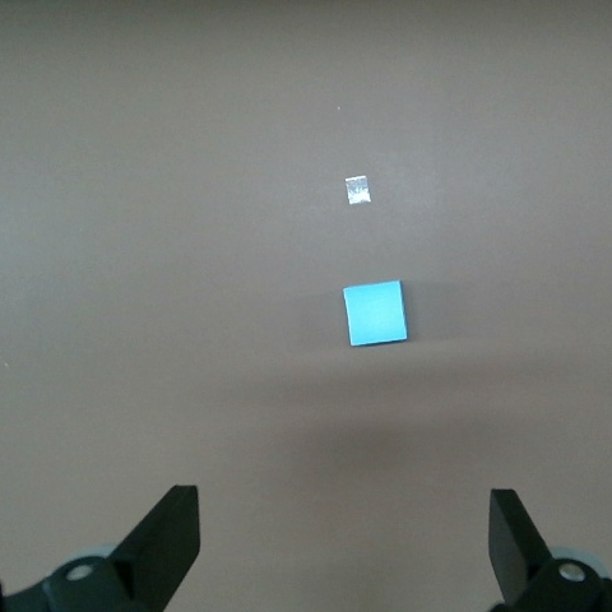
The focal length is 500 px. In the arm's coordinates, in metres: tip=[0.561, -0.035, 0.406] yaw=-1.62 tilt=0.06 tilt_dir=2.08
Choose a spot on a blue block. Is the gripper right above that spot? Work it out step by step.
Blue block: at (375, 306)
Where the gripper would land: (385, 326)
Gap right in the picture ≈ -0.011 m
Gap up in the picture ≈ 0.022 m
Picture right, in the arm's axes = (cos(yaw), sin(yaw)) = (cos(-1.62), sin(-1.62)) = (-0.049, -0.999)
Picture up, in the arm's axes = (-sin(yaw), cos(yaw)) = (0.999, -0.049)
Move = gap right * picture right + gap up * picture up = -0.011 * (-0.049, -0.999) + 0.022 * (0.999, -0.049) = (0.023, 0.010) m
Goal = tip + move = (0.561, -0.035) + (0.023, 0.010) = (0.584, -0.025) m
Length of the move = sqrt(0.023^2 + 0.010^2) = 0.025 m
Lined up (within 0.02 m)? 0.025 >= 0.02, so no
